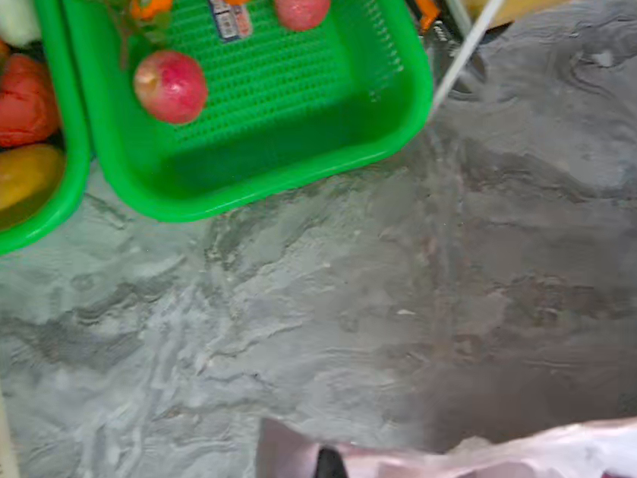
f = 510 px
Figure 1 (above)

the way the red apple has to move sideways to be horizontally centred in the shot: right.
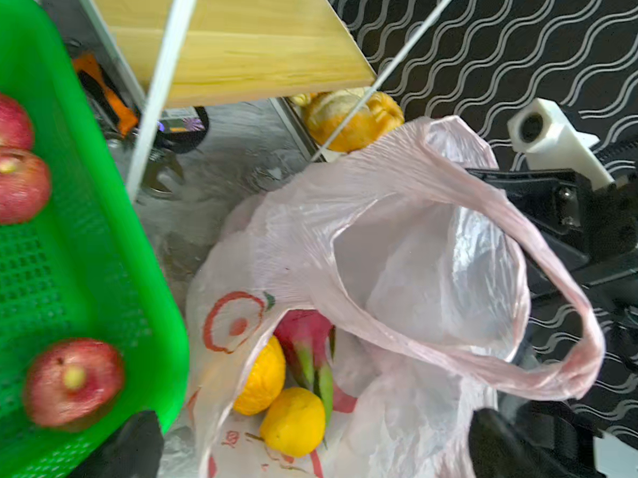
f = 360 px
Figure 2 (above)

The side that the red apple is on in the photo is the left.
